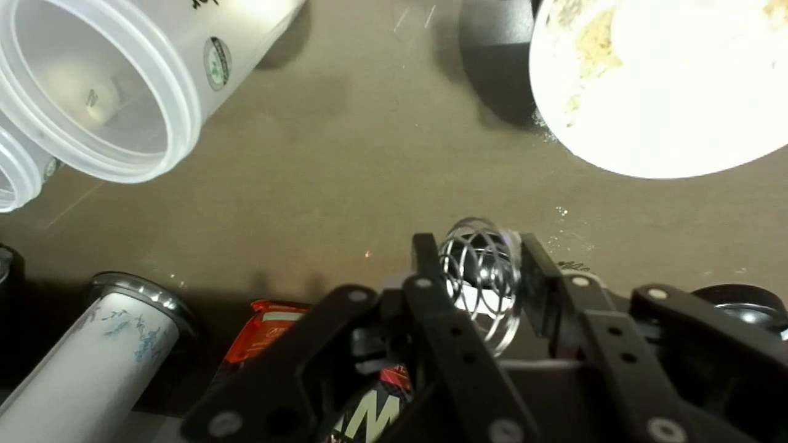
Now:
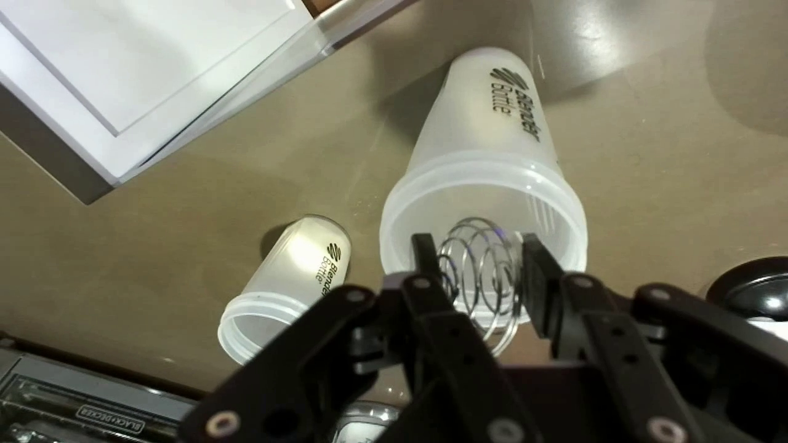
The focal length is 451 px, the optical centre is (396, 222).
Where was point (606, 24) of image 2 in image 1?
out of view
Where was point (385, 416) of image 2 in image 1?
[156, 297]
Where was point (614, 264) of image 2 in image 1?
[368, 202]
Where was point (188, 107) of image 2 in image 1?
out of view
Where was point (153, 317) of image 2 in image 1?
out of view
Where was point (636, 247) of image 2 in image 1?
[388, 192]
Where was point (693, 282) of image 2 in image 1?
hidden
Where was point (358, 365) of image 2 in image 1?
on the gripper
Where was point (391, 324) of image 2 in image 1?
on the gripper
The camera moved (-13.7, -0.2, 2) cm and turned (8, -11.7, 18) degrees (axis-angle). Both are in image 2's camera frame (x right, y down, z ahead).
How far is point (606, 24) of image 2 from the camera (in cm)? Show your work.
Match in image 1: out of view, so can't triangulate
Depth ≈ 30.0 cm
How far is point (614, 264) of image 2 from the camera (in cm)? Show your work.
Match in image 1: (368, 202)
Lens distortion: small
Corrected for the turn = (368, 202) rotated by (-8, 11.7, -18) degrees = (464, 260)
Shift in x = 464 - 614 = -150 px
Pixels from centre = 464 - 396 = 68 px
Depth = (focal length × move right - pixels from centre × move ahead) / shift = (451 × (-13.7) - 68 × 2) / (-150) = (-6178.7 - 136) / (-150) = -6314.7 / (-150) = 42.1 cm
